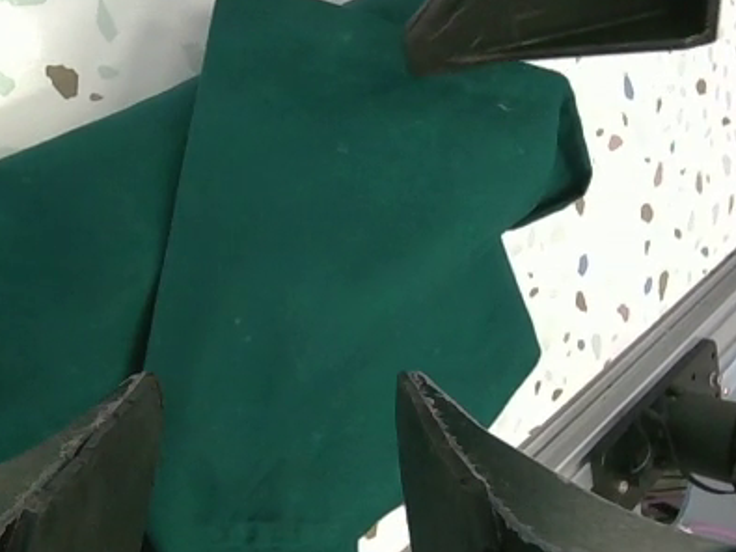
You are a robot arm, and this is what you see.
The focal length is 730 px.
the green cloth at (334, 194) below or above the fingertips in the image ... Above.
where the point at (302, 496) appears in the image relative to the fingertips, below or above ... Below.
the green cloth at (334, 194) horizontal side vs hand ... Right.
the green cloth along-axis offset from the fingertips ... 10.2 centimeters.
